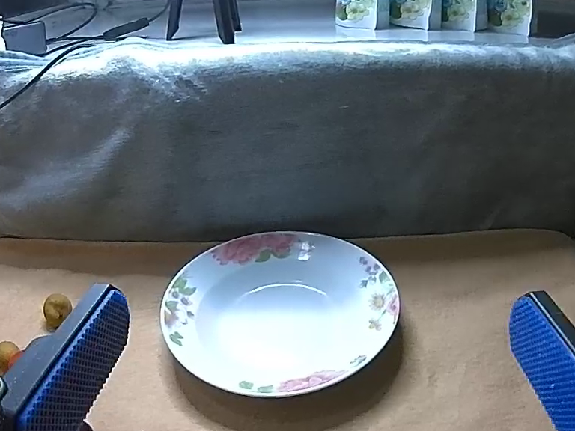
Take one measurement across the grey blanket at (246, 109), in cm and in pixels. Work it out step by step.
True size ≈ 17.0 cm
Opposite edges: (245, 43), (248, 233)
Size in pixels = √((248 - 245)² + (233 - 43)²) = 190 px
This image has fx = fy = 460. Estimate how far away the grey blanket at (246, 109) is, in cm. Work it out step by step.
Depth = focal length × true size / size in pixels = 460 × 17.0 / 190 = 41.2 cm
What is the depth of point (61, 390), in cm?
7.1
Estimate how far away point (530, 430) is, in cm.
24.5
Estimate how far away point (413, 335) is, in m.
0.336
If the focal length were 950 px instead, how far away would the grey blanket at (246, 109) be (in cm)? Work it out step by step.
Depth = focal length × true size / size in pixels = 950 × 17.0 / 190 = 85.0 cm
